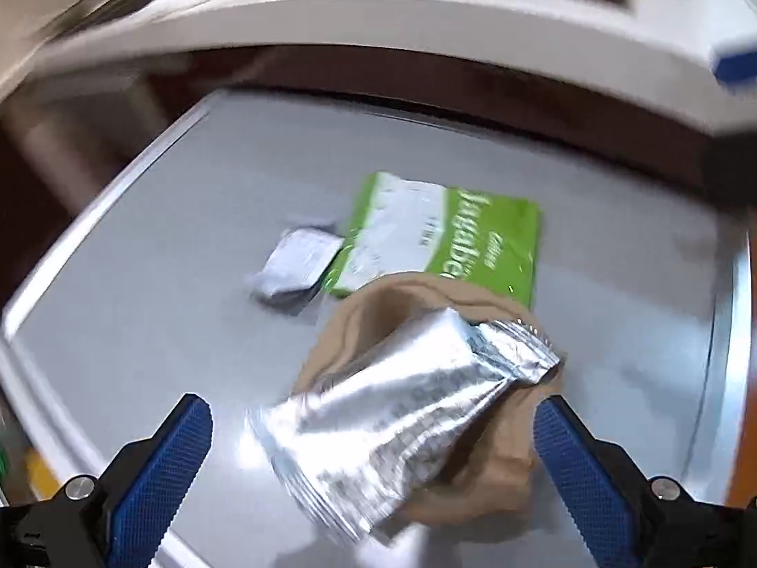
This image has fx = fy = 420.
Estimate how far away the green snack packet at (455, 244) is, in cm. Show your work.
Physical size ≈ 11.8 cm
Opposite edges: (345, 233), (537, 253)
Size in pixels = √((537 - 345)² + (253 - 233)²) = 193 px
Distance from the camera = focal length × physical size / size in pixels = 420 × 11.8 / 193 = 25.7 cm
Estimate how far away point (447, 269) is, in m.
0.236
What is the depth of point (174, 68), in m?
0.432
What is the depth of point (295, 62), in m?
0.339
